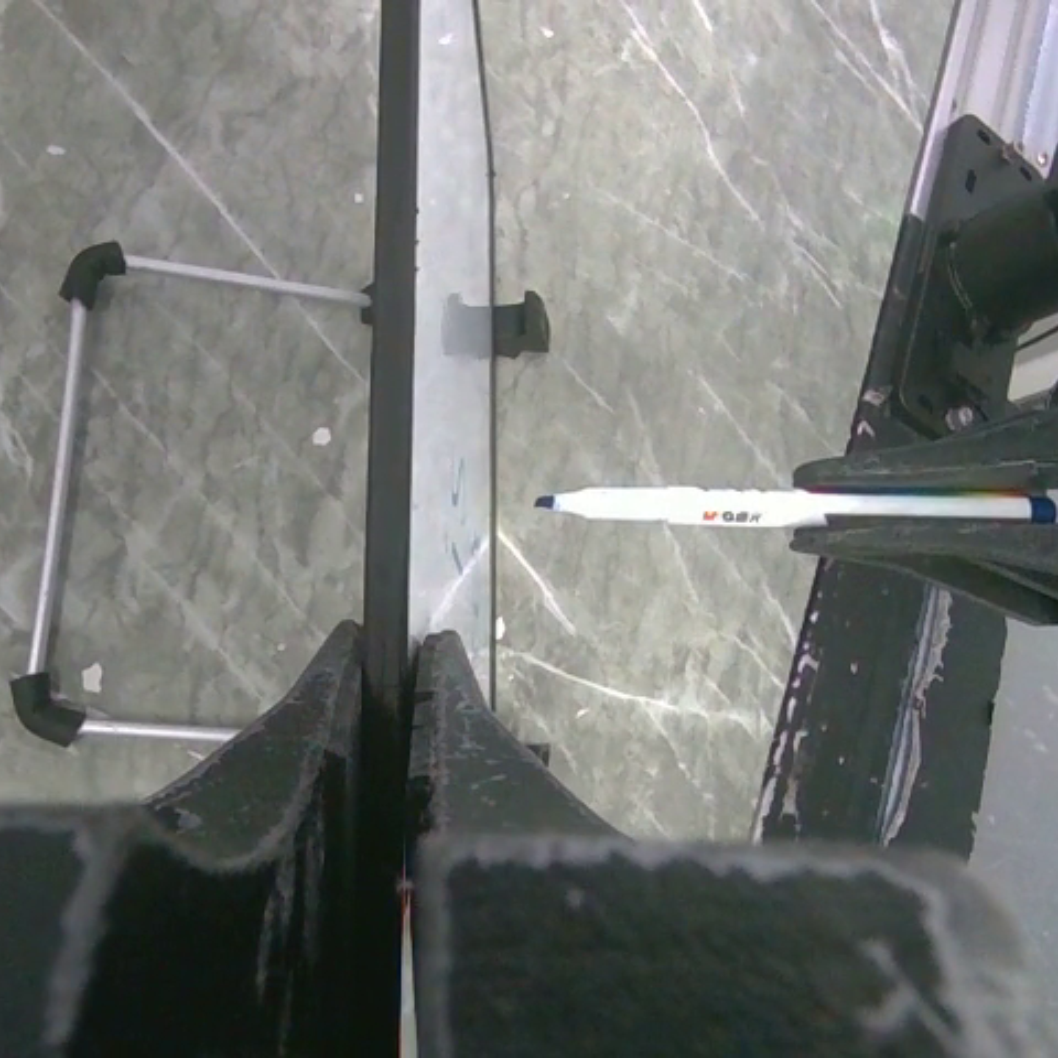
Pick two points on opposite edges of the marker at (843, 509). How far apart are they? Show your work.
Actual size ≈ 12.8 cm
Edges: (536, 503), (1054, 514)
Apparent size = √((1054 − 536)² + (514 − 503)²) = 518 px
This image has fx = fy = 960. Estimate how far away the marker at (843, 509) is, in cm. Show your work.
Depth = focal length × actual size ÷ apparent size = 960 × 12.8 ÷ 518 = 23.7 cm
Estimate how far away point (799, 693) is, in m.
0.404
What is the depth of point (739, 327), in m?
0.431
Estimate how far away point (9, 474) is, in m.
0.293
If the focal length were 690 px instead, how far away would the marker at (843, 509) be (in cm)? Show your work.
Depth = focal length × actual size ÷ apparent size = 690 × 12.8 ÷ 518 = 17.1 cm
